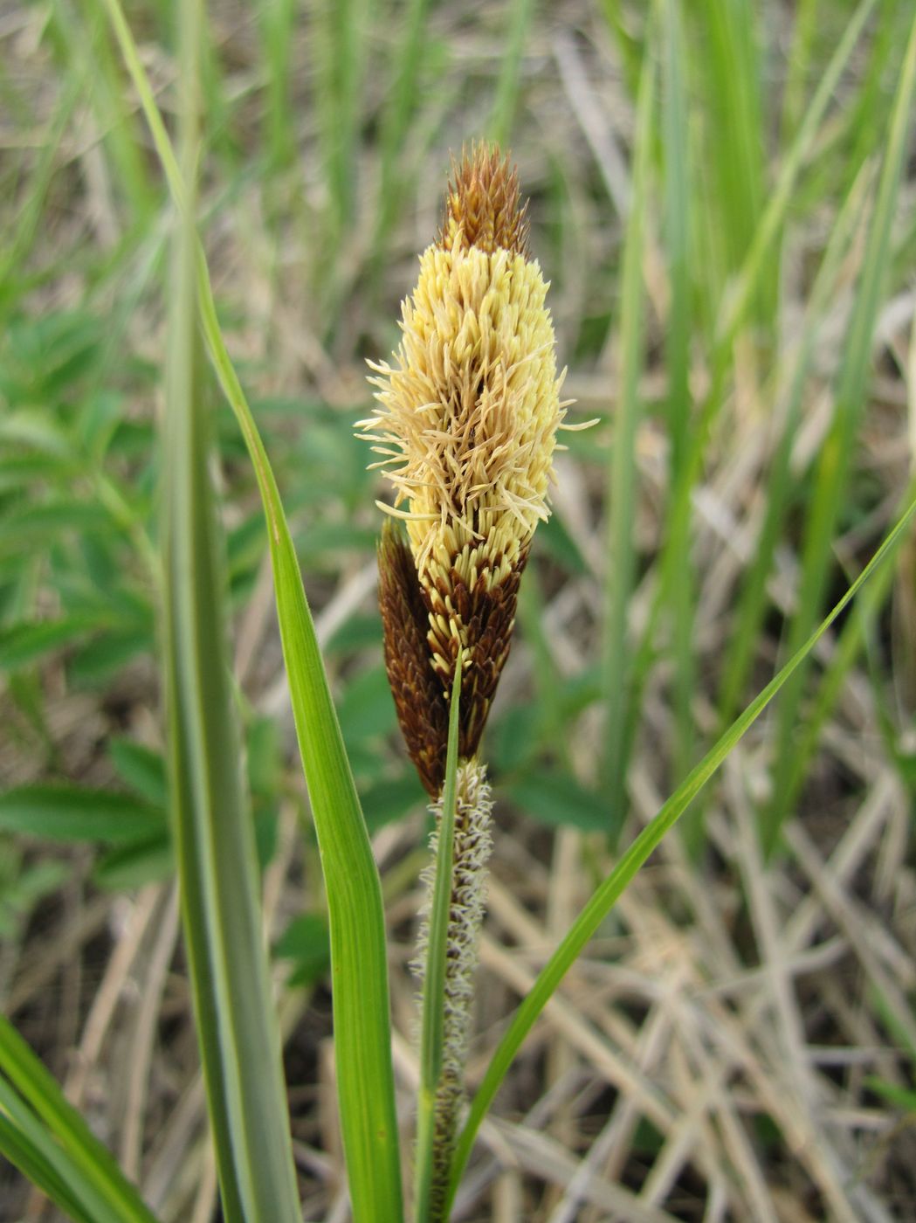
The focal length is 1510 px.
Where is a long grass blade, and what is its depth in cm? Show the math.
Pixel: (628, 459)
Endpoints: (616, 832), (646, 55)
Size in the image = sqrt((646 - 616)^2 + (832 - 55)^2) = 778 px
True size ≈ 9.5 cm
Depth = focal length * true size / size in the image = 1510 * 9.5 / 778 = 18.4 cm
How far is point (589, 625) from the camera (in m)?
0.26
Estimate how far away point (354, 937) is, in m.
0.10
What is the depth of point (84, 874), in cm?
22.6
